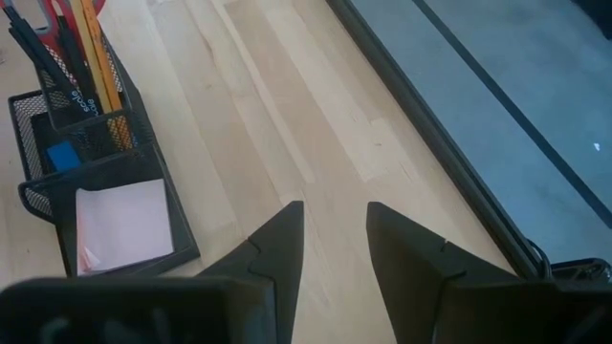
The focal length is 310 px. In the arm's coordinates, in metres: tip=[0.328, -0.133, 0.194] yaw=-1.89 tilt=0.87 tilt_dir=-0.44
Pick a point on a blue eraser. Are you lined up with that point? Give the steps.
Blue eraser: at (62, 154)
Going straight down, the gripper lands at: (289, 294)
Gap right in the picture ≈ -0.211 m
Gap up in the picture ≈ 0.109 m
Picture right, in the arm's axes = (cos(yaw), sin(yaw)) = (cos(-1.89), sin(-1.89)) = (-0.314, -0.949)
Picture up, in the arm's axes = (-sin(yaw), cos(yaw)) = (0.949, -0.314)
Move = gap right × picture right + gap up × picture up = -0.211 × (-0.314, -0.949) + 0.109 × (0.949, -0.314) = (0.170, 0.166) m
Goal = tip + move = (0.328, -0.133) + (0.170, 0.166) = (0.498, 0.033) m
Distance to move = √(0.170² + 0.166²) = 0.238 m
Lined up (within 0.02 m)? 0.238 ≥ 0.02, so no
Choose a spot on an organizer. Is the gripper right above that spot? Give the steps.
Organizer: at (118, 165)
Going straight down, the gripper lands at: (289, 294)
Gap right in the picture ≈ -0.156 m
Gap up in the picture ≈ 0.096 m
Picture right, in the arm's axes = (cos(yaw), sin(yaw)) = (cos(-1.89), sin(-1.89)) = (-0.314, -0.949)
Picture up, in the arm's axes = (-sin(yaw), cos(yaw)) = (0.949, -0.314)
Move = gap right × picture right + gap up × picture up = -0.156 × (-0.314, -0.949) + 0.096 × (0.949, -0.314) = (0.140, 0.118) m
Goal = tip + move = (0.328, -0.133) + (0.140, 0.118) = (0.468, -0.015) m
Distance to move = √(0.140² + 0.118²) = 0.183 m
Lined up (within 0.02 m)? 0.183 ≥ 0.02, so no
